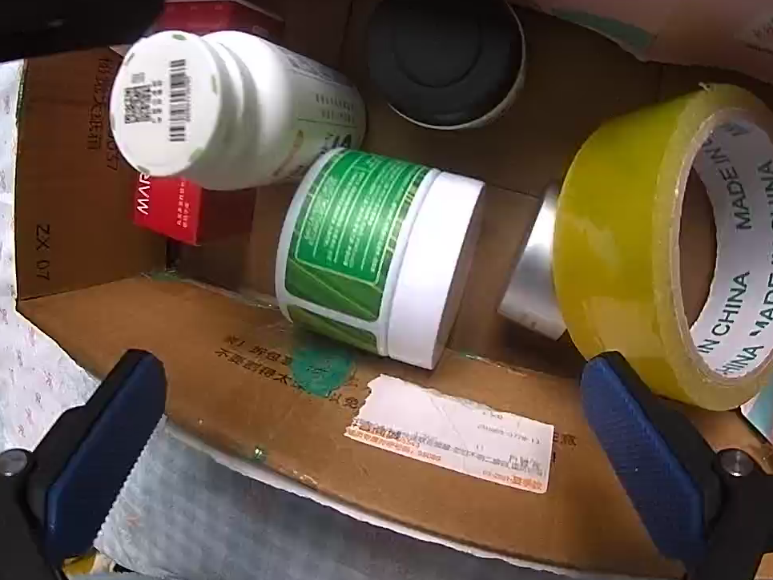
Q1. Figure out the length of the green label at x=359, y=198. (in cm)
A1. 5.0 centimetres.

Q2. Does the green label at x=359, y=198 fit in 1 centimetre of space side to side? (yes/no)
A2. No.

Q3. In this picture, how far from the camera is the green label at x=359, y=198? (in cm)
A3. 14.3 centimetres.

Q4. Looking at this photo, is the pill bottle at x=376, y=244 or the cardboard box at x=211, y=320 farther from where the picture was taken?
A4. The cardboard box.

